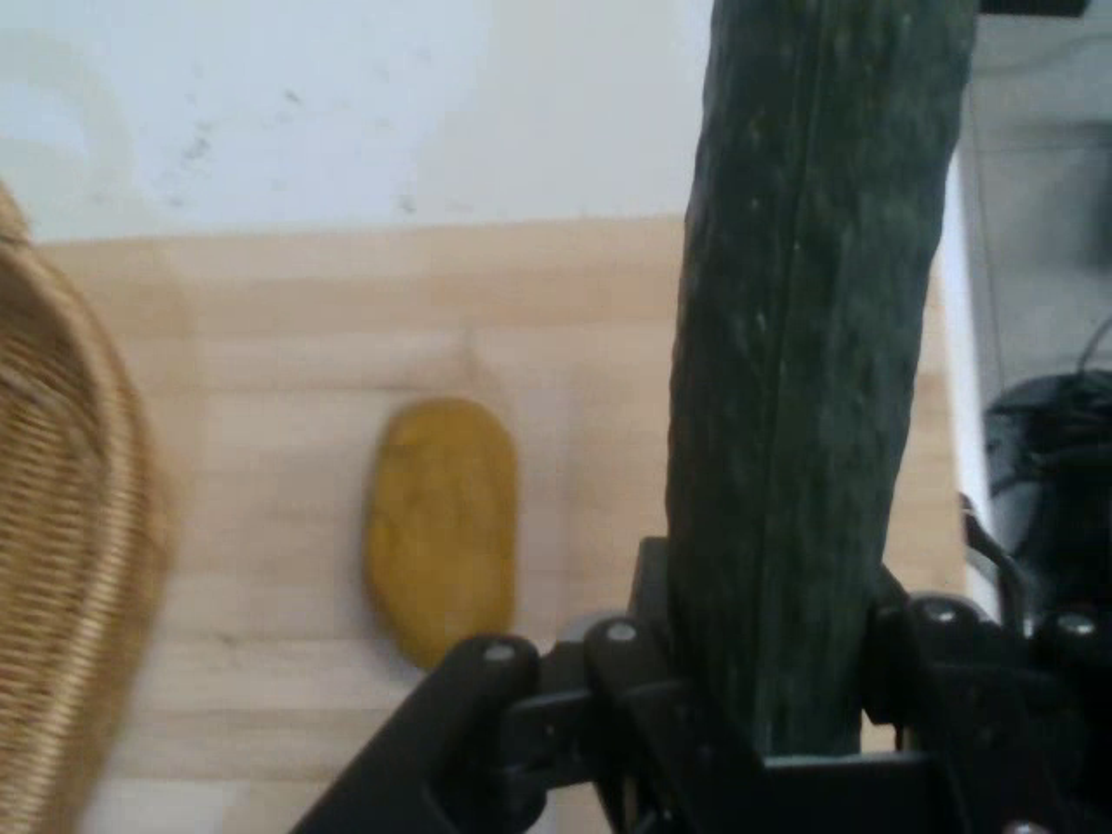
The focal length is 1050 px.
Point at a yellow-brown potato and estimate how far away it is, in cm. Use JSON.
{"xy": [442, 525], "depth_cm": 33.8}
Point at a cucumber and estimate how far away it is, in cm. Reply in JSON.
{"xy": [807, 381], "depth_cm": 13.0}
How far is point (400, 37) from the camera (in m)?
0.47
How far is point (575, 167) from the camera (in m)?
0.44
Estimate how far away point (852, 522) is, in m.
0.14
